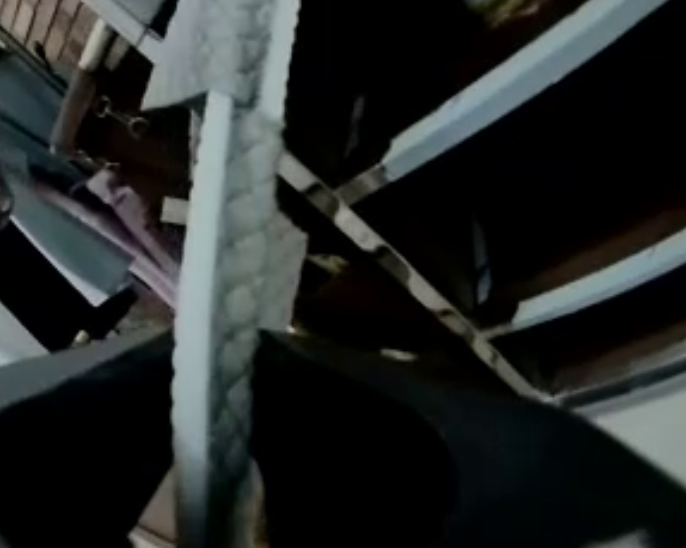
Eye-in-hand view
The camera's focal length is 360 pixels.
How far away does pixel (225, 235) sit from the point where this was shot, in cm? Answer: 8.1 centimetres
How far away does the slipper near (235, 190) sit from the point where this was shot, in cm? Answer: 8.2 centimetres
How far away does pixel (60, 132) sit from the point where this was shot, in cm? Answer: 31.0 centimetres
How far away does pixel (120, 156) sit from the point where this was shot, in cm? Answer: 36.0 centimetres
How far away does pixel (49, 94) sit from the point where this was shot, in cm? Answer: 55.5 centimetres
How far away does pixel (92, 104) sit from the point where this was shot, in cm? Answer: 27.9 centimetres
